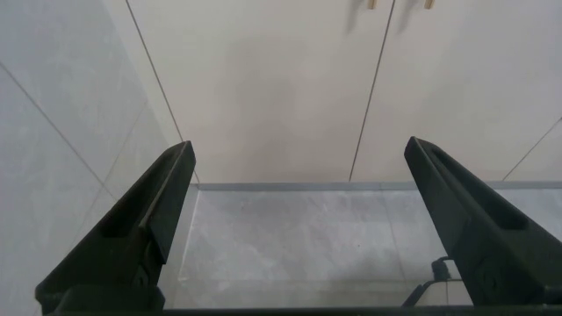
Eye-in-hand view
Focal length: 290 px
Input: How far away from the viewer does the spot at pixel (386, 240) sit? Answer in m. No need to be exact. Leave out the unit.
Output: 0.74
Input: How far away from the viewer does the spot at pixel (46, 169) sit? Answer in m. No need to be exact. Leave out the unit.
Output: 0.32
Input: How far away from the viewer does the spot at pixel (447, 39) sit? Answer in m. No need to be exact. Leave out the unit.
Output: 0.45
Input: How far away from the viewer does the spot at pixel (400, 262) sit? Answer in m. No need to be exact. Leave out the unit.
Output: 0.70
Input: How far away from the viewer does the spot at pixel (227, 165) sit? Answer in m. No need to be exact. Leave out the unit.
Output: 0.68
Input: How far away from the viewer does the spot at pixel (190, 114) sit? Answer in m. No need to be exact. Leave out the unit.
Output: 0.56
